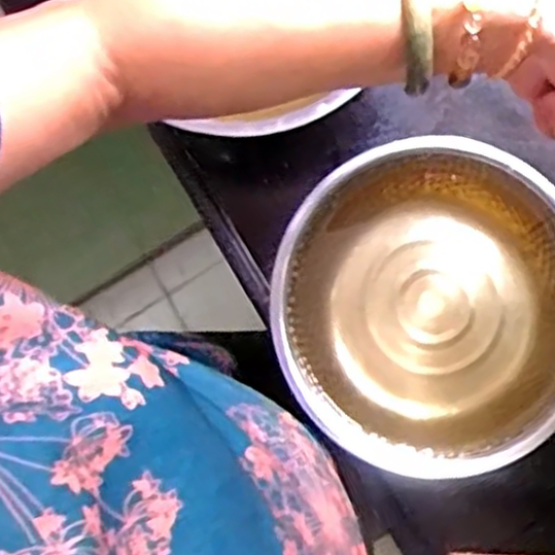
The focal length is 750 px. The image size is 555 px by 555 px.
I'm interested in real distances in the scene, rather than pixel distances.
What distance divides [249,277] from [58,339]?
1.242ft

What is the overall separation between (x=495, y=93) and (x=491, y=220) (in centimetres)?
13.2

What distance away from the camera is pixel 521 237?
23.85 inches

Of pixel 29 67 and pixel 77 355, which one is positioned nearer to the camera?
pixel 77 355

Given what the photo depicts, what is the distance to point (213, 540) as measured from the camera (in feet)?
0.99

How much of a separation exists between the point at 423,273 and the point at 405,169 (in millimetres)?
91

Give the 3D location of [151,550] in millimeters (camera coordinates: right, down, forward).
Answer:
(-39, 88, 279)

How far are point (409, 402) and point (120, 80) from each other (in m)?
0.35

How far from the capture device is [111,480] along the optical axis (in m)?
0.27

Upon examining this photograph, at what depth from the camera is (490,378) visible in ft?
1.96

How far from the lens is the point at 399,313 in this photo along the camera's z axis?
618 millimetres

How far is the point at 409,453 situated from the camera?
1.865ft

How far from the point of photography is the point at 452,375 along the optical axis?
611 mm

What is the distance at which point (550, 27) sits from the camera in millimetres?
357

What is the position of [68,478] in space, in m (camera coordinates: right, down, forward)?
(-0.061, 0.058, 0.253)

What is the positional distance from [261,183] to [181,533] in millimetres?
472

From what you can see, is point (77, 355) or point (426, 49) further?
point (426, 49)

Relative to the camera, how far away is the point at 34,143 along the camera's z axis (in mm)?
352

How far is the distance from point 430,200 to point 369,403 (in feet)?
0.56

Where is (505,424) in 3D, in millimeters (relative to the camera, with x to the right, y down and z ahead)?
(172, 109, 568)
